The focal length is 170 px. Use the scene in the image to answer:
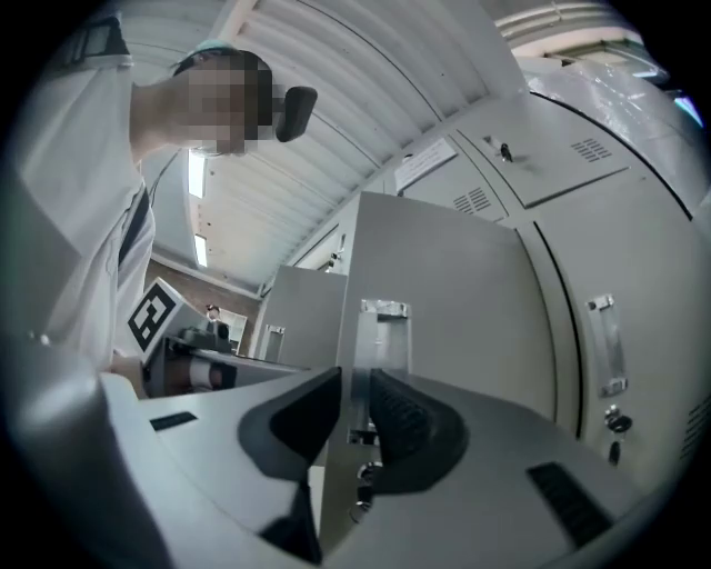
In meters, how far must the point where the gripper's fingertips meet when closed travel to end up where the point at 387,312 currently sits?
0.048

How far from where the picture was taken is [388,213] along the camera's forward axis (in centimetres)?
14.6

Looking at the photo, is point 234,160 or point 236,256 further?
point 236,256

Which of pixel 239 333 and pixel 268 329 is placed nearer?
pixel 268 329

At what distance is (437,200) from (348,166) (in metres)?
1.538

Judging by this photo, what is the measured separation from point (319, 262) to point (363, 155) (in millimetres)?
1638

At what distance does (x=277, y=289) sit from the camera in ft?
1.134

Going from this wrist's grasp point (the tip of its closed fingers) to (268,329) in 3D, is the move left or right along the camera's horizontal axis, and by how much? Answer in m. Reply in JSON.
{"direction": "left", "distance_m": 0.172}

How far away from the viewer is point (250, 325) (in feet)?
12.918

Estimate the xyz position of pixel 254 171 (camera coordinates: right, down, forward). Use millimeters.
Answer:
(-1150, -1273, 1502)

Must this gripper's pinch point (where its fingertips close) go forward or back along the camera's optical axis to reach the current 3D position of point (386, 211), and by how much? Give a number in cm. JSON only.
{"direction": "forward", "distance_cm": 4.0}

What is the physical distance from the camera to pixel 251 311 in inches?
159.68

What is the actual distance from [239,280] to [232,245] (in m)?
1.701

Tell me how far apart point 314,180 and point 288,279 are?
1745 millimetres

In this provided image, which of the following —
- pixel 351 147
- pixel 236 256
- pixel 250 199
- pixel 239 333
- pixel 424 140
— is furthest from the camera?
pixel 239 333

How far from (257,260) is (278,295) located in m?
3.422

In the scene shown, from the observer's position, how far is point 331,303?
35.5 centimetres

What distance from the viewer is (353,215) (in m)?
0.687

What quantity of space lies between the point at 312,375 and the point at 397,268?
0.330 feet

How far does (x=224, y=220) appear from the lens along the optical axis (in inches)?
84.65

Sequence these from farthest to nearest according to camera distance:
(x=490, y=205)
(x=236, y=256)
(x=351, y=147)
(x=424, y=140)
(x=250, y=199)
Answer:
1. (x=236, y=256)
2. (x=250, y=199)
3. (x=351, y=147)
4. (x=424, y=140)
5. (x=490, y=205)

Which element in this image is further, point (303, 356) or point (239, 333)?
point (239, 333)

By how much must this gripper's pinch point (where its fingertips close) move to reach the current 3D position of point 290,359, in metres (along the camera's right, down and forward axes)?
(-0.122, 0.091, 0.188)

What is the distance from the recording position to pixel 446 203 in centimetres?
33.0

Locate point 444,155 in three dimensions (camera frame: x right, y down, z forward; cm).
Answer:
(24.9, -36.9, 37.4)

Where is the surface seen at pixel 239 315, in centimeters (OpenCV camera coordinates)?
(-308.3, 78.8, 382.8)

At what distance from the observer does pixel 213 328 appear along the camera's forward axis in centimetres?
14.1
